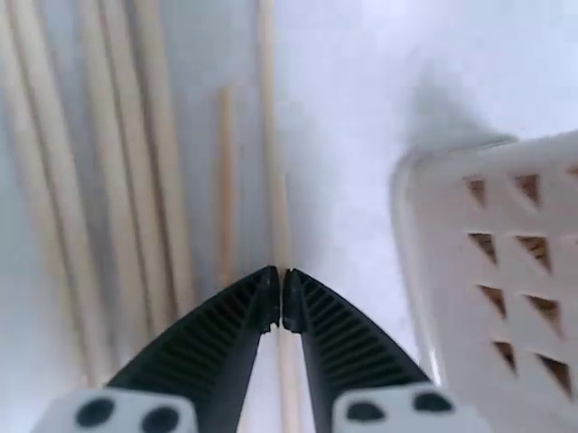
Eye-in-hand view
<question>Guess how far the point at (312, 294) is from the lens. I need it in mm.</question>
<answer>Around 118 millimeters.</answer>
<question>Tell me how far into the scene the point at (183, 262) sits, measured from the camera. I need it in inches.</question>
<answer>5.3 inches or so.</answer>
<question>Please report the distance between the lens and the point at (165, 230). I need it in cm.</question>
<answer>Depth: 13.4 centimeters.</answer>
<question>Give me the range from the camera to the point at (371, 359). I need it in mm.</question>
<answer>I'd estimate 93 millimeters.</answer>
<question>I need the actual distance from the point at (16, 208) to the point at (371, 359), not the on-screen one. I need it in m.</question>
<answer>I'd say 0.106 meters.</answer>
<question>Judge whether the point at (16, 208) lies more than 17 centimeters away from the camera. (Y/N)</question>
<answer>N</answer>
